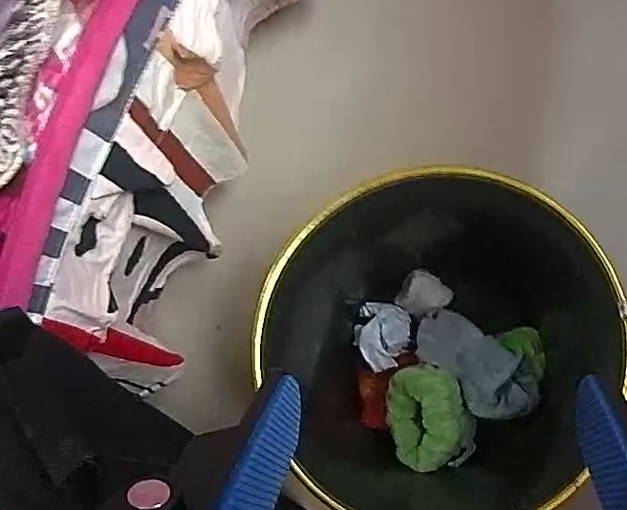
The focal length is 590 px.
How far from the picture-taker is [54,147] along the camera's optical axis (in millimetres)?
337

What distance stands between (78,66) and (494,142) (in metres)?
0.451

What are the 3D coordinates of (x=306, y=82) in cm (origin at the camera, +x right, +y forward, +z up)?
(-1.3, 68.5, 20.4)

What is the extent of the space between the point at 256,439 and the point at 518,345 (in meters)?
0.468

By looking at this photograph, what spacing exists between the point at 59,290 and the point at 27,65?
16.7 cm

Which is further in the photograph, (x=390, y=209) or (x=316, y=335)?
(x=316, y=335)

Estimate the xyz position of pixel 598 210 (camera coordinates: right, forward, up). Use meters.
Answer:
(0.305, 0.580, 0.048)

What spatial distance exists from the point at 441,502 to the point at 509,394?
128mm

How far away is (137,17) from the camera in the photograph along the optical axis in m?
0.385

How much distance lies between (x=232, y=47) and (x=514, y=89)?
32.0 cm

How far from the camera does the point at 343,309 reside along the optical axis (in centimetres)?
53.2

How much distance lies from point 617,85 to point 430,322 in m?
0.369

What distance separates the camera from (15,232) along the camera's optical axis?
1.057 ft

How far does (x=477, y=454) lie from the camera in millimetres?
504

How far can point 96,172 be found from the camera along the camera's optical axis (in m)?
0.394

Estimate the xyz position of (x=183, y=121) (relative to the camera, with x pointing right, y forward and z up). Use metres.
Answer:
(-0.113, 0.484, 0.110)

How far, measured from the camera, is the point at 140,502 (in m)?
0.076

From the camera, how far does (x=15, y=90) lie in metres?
0.274

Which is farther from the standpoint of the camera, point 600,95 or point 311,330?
point 600,95

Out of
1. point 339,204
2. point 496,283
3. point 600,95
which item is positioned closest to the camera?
point 339,204

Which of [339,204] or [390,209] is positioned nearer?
[339,204]

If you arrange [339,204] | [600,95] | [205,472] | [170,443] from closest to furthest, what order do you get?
[205,472], [170,443], [339,204], [600,95]

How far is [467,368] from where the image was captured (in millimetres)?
499
